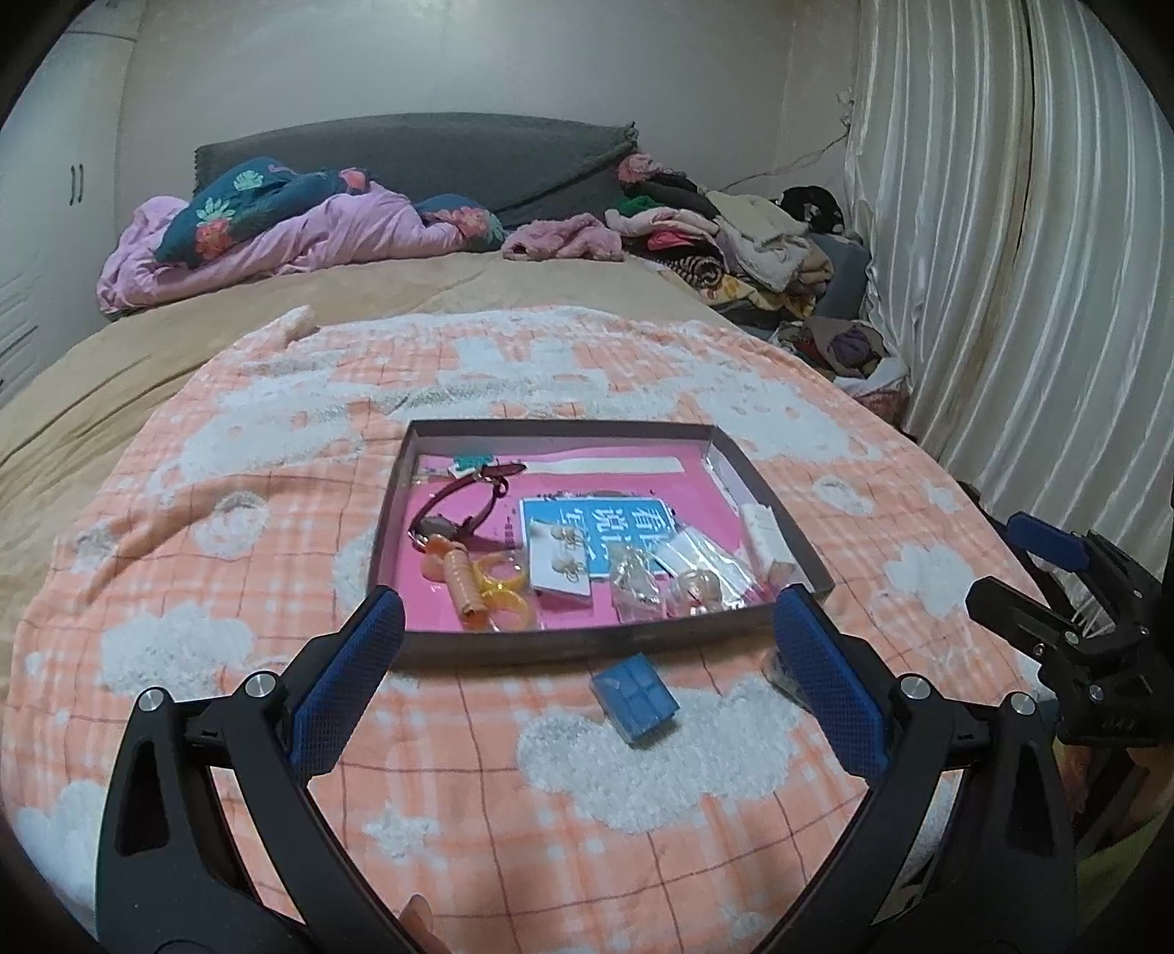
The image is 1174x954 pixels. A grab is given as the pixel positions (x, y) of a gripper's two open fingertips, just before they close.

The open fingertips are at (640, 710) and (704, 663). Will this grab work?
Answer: No

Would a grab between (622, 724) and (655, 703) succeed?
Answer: No

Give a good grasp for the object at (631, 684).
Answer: [[592, 727], [667, 682]]

